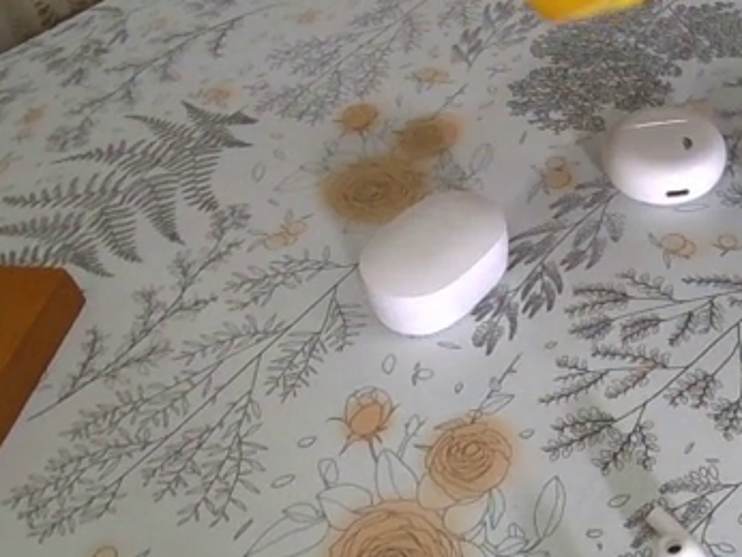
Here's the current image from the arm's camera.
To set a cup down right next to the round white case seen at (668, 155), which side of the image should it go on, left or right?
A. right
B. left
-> A.
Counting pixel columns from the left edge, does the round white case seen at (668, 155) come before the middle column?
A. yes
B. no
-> B.
